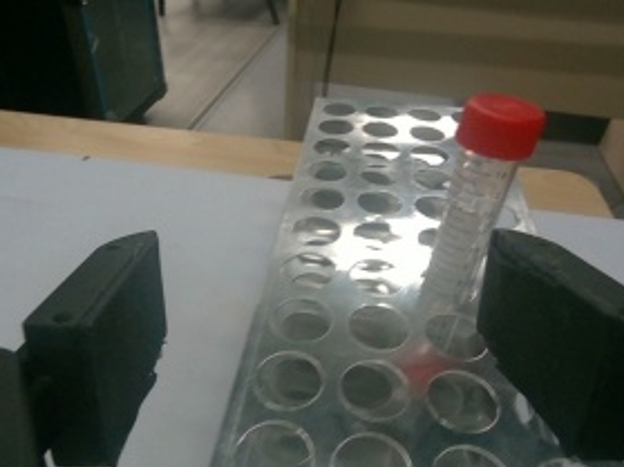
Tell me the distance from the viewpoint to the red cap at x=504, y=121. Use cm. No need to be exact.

12

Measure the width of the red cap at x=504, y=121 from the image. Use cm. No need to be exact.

2

